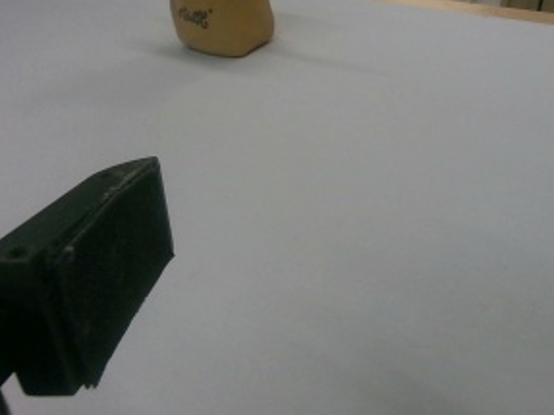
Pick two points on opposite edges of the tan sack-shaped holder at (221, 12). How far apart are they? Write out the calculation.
Real size ≈ 8.0 cm
Edge pixels: (170, 4), (269, 4)
Size in the image = 269 - 170 = 99 px
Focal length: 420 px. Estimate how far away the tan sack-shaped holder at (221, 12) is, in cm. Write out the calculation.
Depth = focal length · real size / size in the image = 420 · 8.0 / 99 = 33.9 cm
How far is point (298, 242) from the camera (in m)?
0.188
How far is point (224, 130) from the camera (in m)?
0.263
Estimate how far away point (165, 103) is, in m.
0.294
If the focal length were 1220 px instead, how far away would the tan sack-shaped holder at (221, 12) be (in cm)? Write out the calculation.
Depth = focal length · real size / size in the image = 1220 · 8.0 / 99 = 98.6 cm
